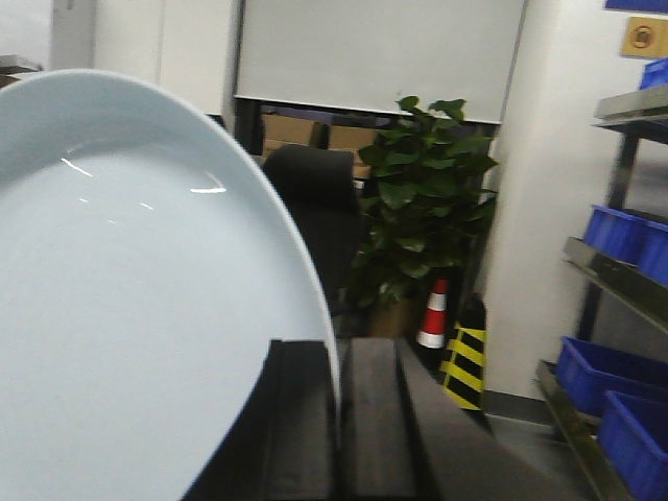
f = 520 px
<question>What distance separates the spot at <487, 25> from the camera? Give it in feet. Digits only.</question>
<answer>9.0</answer>
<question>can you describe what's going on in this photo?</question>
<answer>a smooth, pale rounded object that looks like a plate fills the left side, very close to the camera. behind it is an indoor room with white walls, a leafy green plant, a dark chair-like shape and some striped safety markers. shelves along the right side hold blue bins.</answer>
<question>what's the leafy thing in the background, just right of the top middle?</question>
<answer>a green potted plant</answer>
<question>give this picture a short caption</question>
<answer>white plate up close in a storage room</answer>
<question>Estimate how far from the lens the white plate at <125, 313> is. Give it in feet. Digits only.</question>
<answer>0.5</answer>
